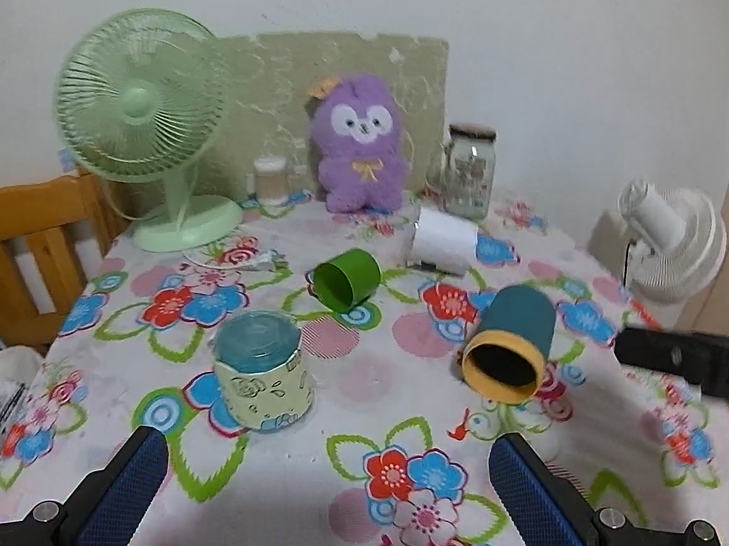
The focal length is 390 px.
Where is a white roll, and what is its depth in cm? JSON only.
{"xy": [443, 243], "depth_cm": 40.6}
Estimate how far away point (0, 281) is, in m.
0.618
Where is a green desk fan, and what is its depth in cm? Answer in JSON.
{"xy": [146, 116], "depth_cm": 35.4}
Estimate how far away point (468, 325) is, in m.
0.363
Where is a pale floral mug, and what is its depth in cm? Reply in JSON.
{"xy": [264, 374], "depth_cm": 23.4}
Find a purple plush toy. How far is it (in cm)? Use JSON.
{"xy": [361, 150], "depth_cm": 53.0}
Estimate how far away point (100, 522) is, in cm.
6.8
